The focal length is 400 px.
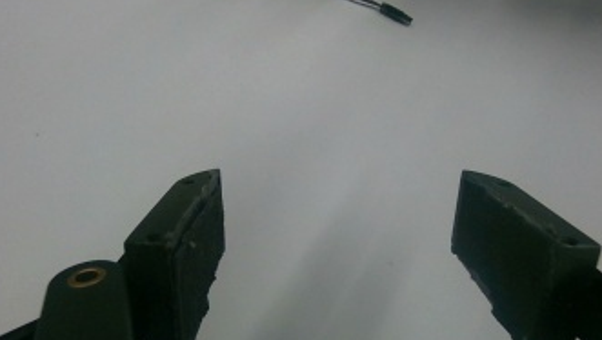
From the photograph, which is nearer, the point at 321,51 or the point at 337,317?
the point at 337,317

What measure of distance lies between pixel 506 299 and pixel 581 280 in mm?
16

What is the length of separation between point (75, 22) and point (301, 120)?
180 mm

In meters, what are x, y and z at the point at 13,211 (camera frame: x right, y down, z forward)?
(-0.145, 0.021, 0.200)

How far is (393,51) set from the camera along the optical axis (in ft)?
0.892

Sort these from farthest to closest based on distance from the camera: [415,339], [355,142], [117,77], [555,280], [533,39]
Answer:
[533,39], [117,77], [355,142], [415,339], [555,280]

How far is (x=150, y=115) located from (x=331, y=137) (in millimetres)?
109

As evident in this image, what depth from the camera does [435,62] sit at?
0.877 ft

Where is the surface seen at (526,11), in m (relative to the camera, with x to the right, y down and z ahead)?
(0.174, -0.122, 0.301)

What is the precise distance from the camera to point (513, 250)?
0.260 feet

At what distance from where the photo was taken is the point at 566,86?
0.260 metres

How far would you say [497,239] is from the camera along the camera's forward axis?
0.278ft

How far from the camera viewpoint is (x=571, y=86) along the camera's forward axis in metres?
0.260

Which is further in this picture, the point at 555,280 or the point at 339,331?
the point at 339,331

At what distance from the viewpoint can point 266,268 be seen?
0.189 m

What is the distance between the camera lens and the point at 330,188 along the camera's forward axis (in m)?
0.213

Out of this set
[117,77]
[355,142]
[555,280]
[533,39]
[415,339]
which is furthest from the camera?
[533,39]

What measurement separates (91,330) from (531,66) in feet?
0.984

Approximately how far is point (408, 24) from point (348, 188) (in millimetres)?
148

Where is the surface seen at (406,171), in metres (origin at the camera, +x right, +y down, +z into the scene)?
(0.059, 0.001, 0.220)

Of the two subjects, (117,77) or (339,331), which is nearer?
(339,331)

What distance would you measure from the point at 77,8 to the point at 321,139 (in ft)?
0.683

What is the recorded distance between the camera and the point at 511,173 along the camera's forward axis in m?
0.222
